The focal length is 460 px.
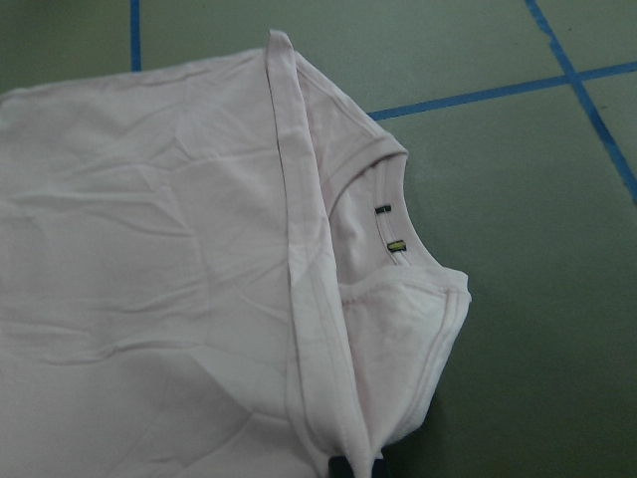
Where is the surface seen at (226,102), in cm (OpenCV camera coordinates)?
(-8.5, -12.3, 41.8)

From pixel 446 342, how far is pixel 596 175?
0.199 meters

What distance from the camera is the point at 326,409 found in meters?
0.284

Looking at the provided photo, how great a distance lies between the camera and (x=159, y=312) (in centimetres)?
33.3

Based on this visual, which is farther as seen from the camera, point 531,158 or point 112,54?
point 112,54

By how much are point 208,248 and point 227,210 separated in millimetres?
35

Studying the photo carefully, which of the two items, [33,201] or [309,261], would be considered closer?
[309,261]

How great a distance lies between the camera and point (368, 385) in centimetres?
29.0

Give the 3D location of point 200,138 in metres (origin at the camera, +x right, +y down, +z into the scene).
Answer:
(-0.104, -0.086, 0.401)

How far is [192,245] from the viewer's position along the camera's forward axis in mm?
355

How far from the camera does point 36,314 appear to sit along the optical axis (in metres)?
0.342

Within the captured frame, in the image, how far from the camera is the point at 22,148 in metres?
0.411

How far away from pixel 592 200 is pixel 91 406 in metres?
0.396

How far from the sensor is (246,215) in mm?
362

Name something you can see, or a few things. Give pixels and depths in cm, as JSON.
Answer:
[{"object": "ribbed round collar", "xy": [450, 309], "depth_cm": 30.2}]

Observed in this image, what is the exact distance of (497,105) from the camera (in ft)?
1.334

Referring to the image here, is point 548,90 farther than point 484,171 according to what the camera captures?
Yes

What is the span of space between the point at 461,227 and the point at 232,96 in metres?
0.234
